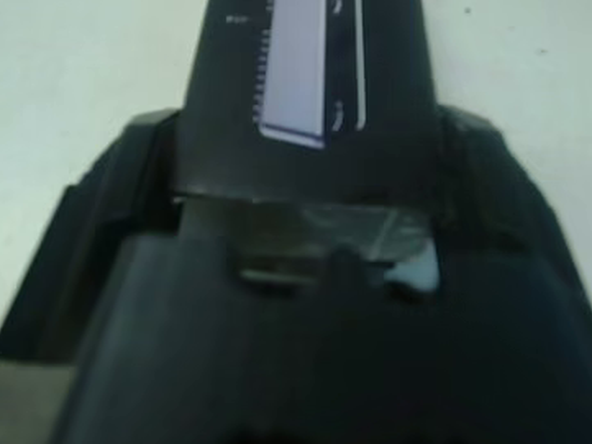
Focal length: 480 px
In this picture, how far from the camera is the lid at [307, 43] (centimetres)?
Roughly 11.2 cm from the viewpoint.

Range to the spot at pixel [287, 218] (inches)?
Somewhere near 3.8 in.

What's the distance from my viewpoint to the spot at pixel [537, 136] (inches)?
Close to 6.6 in.

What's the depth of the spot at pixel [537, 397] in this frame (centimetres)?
4.9 cm from the camera.

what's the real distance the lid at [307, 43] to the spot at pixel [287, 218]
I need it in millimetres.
The distance is about 45 mm.

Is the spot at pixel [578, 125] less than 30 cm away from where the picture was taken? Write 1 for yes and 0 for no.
1

